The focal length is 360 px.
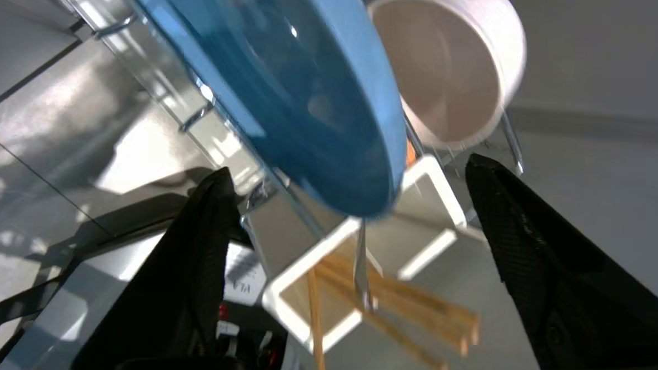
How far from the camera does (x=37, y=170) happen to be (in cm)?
65.3

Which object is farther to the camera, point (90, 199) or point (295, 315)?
point (90, 199)

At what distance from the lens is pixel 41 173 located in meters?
0.656

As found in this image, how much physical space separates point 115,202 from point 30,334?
0.272 m

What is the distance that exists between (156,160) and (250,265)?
309 mm

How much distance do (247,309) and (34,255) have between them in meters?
0.440

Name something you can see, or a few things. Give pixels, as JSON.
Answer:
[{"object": "plate", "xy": [304, 95]}, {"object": "bowl", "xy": [448, 73]}, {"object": "grey fork", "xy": [361, 267]}, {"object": "chopsticks", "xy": [409, 311]}]

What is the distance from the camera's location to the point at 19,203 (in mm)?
653

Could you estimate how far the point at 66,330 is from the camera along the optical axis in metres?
0.519

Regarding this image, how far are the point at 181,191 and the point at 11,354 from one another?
0.372 metres

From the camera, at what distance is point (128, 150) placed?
69.7cm

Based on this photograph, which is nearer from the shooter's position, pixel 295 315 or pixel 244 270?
pixel 295 315

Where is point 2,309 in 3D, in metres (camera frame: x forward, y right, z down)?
(0.512, -0.480, 0.183)

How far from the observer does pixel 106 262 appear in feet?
1.703

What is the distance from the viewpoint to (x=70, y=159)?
668mm

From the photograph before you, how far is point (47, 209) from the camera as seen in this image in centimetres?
67.1

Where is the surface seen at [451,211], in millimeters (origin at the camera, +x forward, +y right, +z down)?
(274, 93, 21)
